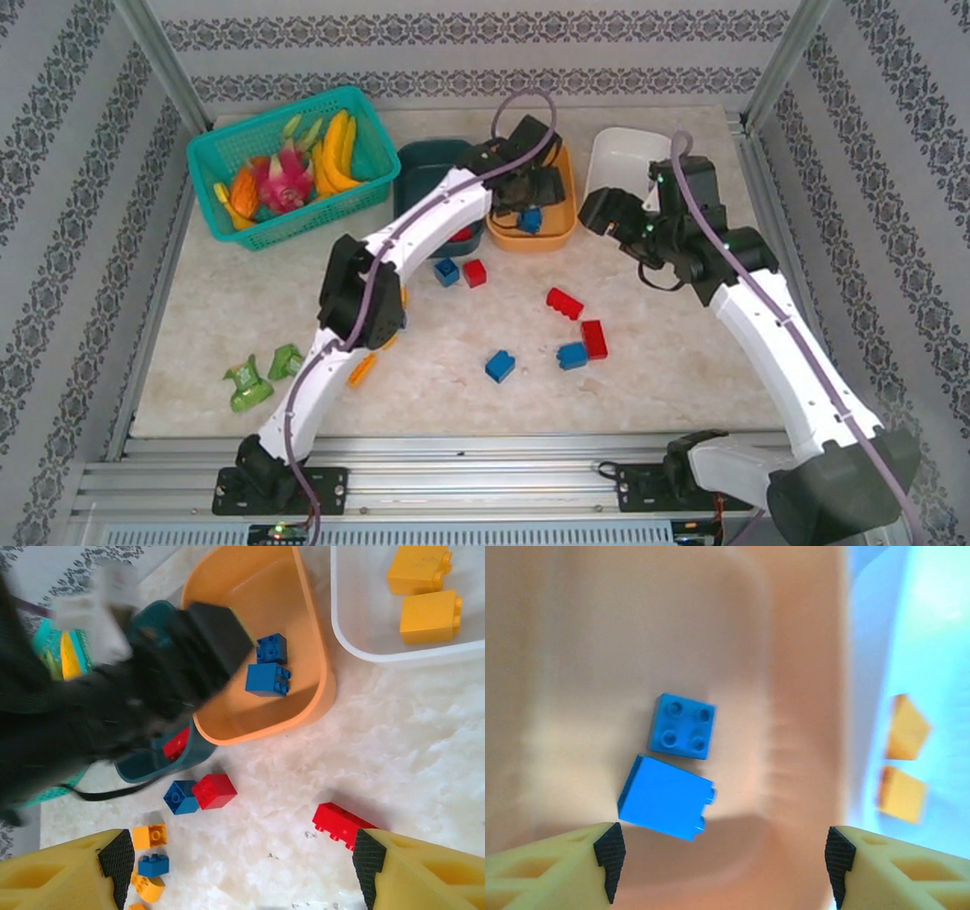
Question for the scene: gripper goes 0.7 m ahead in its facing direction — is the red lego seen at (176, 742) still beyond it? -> Nope
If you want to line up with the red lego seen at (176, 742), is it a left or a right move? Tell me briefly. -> My answer: left.
